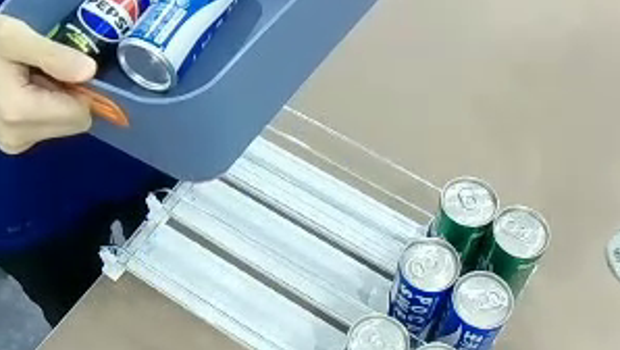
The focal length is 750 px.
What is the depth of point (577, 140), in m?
0.835
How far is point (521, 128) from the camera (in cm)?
84.4
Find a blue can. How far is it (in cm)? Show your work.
Position in the image: (481, 305)
Endpoints: (455, 346), (498, 275)
Size in the image = √((498 − 455)² + (346 − 275)²) = 83 px
Actual size ≈ 7.2 cm
Depth = focal length × actual size ÷ size in the image = 750 × 7.2 ÷ 83 = 65.1 cm
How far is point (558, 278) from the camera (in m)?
0.758
